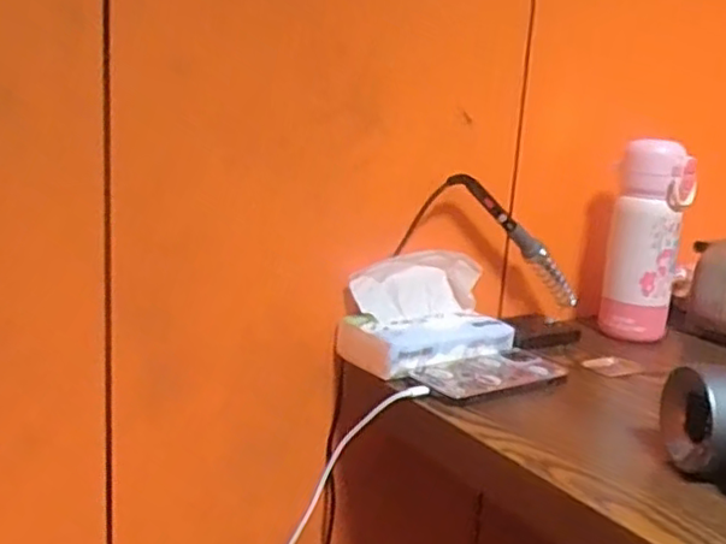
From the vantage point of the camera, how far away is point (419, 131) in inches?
26.75

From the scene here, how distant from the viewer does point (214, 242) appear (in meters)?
0.590

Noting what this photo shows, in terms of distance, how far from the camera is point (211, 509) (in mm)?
669

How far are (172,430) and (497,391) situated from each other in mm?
269

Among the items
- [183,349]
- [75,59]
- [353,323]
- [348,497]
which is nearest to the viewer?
[75,59]

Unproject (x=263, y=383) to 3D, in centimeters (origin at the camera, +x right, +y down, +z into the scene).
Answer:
(-8.8, 9.8, 65.7)

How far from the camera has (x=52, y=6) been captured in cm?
47.9

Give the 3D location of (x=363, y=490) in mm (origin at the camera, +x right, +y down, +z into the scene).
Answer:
(0, 218, 747)

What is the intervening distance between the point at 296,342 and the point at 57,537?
0.288m

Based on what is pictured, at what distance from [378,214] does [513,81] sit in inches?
7.69

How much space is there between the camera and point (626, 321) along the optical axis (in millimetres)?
795

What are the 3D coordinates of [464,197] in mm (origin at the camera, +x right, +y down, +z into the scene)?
(97, -71, 721)

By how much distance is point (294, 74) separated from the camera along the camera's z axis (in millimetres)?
590

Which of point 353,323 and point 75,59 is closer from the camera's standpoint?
point 75,59

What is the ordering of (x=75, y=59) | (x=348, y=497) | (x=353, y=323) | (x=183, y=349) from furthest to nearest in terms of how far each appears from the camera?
(x=348, y=497)
(x=353, y=323)
(x=183, y=349)
(x=75, y=59)

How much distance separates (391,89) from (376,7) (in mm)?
69

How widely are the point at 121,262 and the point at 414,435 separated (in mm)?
365

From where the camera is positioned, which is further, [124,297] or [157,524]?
[157,524]

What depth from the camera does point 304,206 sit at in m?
0.634

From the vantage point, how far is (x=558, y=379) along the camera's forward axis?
0.654 metres

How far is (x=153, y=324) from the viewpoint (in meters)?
0.572

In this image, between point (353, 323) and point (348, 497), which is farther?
point (348, 497)

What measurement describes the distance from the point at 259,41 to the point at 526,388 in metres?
0.356
